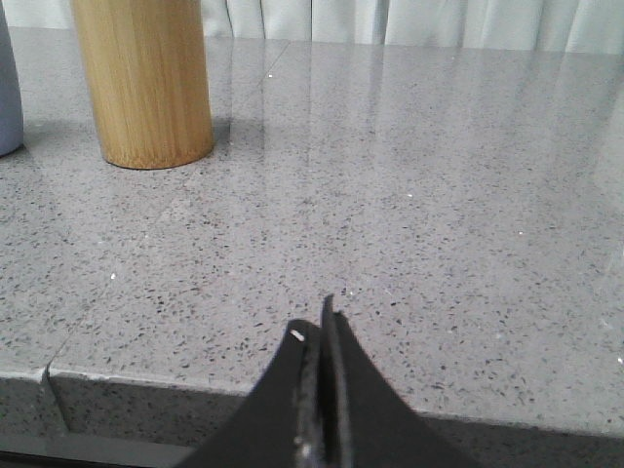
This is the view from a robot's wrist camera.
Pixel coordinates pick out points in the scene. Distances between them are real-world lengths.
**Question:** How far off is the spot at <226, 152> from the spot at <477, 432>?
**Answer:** 26.0 cm

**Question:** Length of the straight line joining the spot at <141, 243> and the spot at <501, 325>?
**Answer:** 18.3 cm

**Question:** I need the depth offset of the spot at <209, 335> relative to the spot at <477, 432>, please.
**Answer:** 2.9 cm

